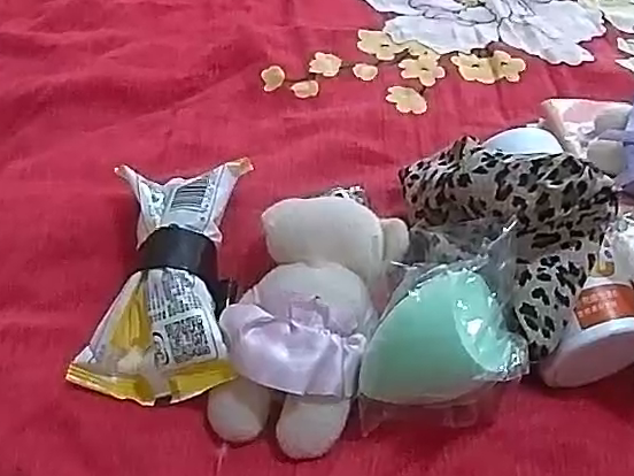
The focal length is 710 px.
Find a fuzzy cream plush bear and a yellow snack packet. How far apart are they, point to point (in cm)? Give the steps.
Fuzzy cream plush bear: at (296, 332), depth ≈ 25.1 cm
Yellow snack packet: at (156, 348), depth ≈ 25.8 cm
Gap across the image ≈ 5.4 cm
Depth gap = 25.8 − 25.1 = 0.7 cm
Straight-line distance = √(gap across the image² + depth gap²) = √(5.4² + 0.7²) = 5.4 cm
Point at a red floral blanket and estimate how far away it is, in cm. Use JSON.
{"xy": [187, 0], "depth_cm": 42.4}
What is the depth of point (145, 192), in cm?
28.8
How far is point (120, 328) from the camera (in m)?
0.263
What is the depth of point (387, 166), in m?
0.340
